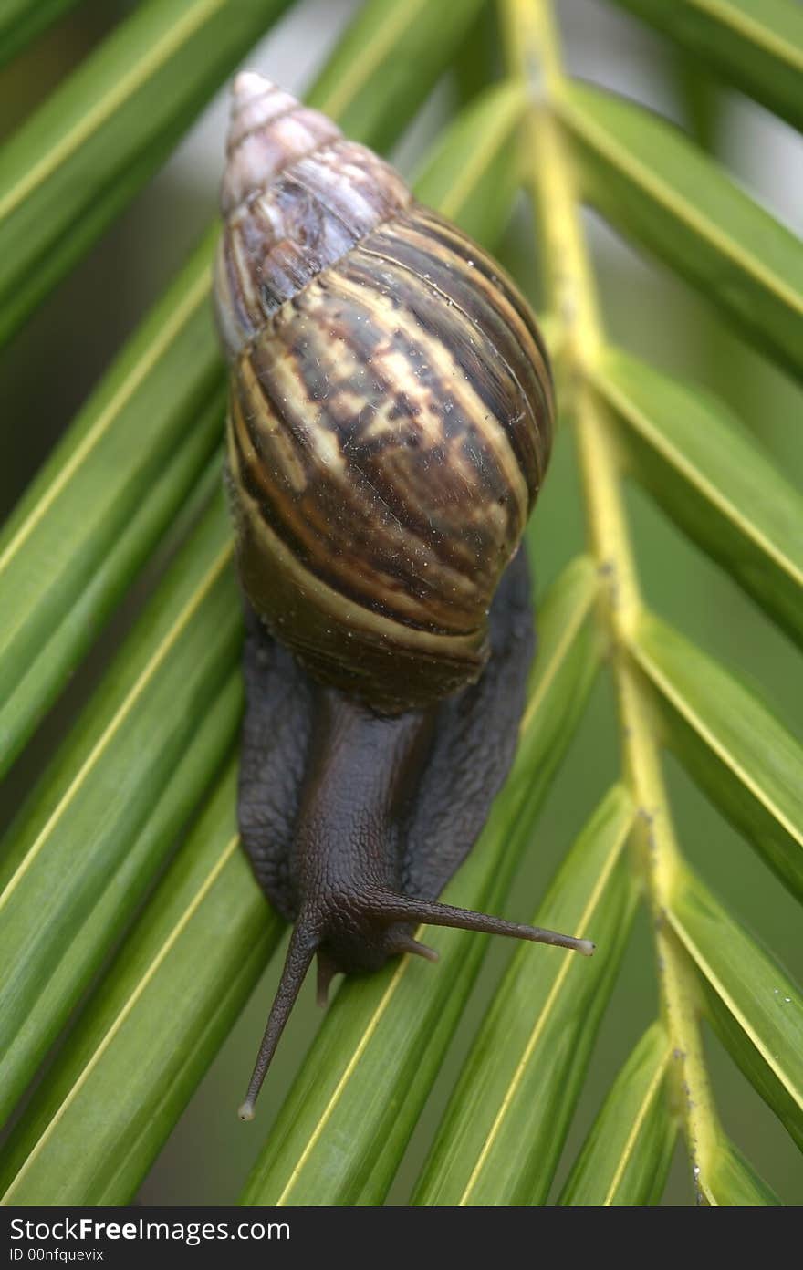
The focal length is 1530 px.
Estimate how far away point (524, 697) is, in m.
0.19
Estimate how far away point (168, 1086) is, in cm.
17.1
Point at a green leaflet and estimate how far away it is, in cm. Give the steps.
Location: (416, 996)
Opposite edges: (294, 1204), (593, 574)
Apparent span = √((593 - 294)² + (1204 - 574)²) = 697 px
Actual span ≈ 8.0 cm
Distance from the camera = focal length · actual span / apparent span = 1530 · 8.0 / 697 = 17.6 cm
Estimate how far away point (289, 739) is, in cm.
19.5
